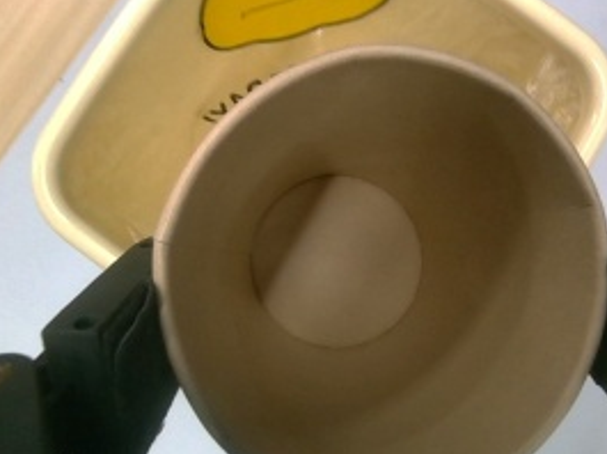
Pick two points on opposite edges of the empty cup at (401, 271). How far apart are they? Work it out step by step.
Physical size: about 7.2 cm
Edge pixels: (156, 271), (605, 271)
Apparent size = 605 - 156 = 449 px
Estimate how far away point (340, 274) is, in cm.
16.7
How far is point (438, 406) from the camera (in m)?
0.099
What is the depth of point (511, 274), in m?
0.103
